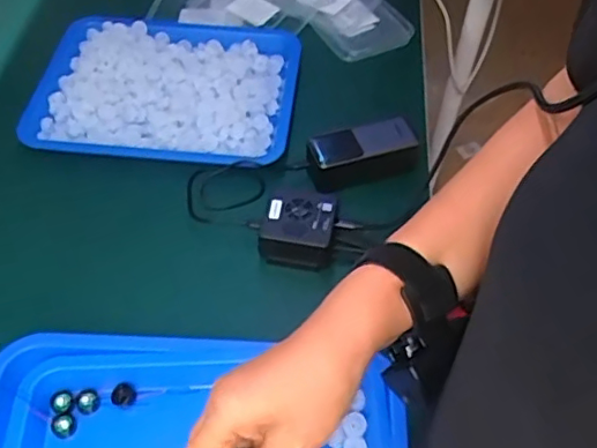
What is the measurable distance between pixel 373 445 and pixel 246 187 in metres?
0.34

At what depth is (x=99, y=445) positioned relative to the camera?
0.59 meters

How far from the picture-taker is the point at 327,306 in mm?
396

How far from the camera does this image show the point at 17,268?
0.73 m

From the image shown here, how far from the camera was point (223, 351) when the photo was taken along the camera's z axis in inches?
24.26

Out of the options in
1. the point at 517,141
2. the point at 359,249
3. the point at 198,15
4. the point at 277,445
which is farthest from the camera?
the point at 198,15

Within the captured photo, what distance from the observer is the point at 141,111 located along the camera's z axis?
81.9 cm

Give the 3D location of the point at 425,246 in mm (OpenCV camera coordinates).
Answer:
(80, 14, 407)

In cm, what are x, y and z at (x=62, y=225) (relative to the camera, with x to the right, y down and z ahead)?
(-27.5, 0.2, 75.7)

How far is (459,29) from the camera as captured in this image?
1130mm

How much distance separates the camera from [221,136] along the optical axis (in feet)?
2.64

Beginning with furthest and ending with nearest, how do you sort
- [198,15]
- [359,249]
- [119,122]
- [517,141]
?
[198,15], [119,122], [359,249], [517,141]

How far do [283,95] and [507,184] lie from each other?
510 millimetres

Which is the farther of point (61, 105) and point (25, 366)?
point (61, 105)

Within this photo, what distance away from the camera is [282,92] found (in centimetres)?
87.1

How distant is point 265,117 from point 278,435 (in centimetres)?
54.7

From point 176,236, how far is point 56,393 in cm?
22.2

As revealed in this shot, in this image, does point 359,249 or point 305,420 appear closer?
point 305,420

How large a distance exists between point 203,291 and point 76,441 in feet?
0.70

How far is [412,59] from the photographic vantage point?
939 mm

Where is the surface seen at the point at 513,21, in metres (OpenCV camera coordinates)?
(0.647, -0.611, 1.956)

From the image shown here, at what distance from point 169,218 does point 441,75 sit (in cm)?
65.9

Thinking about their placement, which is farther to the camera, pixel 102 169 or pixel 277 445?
pixel 102 169
